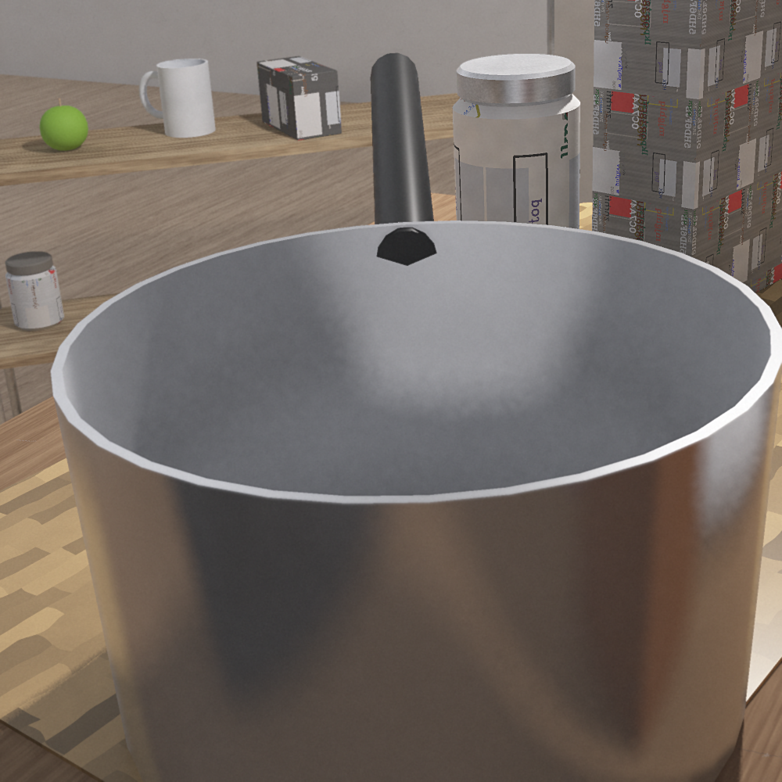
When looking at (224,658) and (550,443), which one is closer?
(224,658)

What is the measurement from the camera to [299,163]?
11.483ft

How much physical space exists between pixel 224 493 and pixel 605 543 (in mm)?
85

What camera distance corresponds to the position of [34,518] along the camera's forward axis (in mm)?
507

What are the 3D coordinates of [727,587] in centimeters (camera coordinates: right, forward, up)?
(8.4, 32.1, -4.9)

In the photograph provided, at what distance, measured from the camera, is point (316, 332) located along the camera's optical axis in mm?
457

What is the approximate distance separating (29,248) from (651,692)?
278.9cm

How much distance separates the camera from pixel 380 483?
48.7 centimetres

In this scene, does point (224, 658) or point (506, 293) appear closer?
point (224, 658)

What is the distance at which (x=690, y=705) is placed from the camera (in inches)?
12.81

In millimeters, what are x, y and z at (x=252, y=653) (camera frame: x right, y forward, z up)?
(-32, 298, -61)

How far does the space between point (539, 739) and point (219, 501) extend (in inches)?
3.74

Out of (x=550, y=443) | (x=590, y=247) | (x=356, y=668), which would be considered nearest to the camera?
(x=356, y=668)

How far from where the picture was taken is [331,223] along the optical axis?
2974 millimetres

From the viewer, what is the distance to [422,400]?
474 millimetres

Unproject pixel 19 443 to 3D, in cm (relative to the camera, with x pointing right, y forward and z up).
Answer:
(-16.6, 57.3, -2.4)

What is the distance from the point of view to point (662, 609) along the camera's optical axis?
303 millimetres

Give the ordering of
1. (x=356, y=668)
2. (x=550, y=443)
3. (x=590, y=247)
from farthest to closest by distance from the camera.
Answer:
(x=550, y=443) → (x=590, y=247) → (x=356, y=668)

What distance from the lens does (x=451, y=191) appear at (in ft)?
10.383

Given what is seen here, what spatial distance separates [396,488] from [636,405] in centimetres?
10.2

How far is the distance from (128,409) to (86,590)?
0.289 feet

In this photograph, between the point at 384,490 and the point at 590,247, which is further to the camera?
the point at 384,490

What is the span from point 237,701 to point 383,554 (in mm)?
62
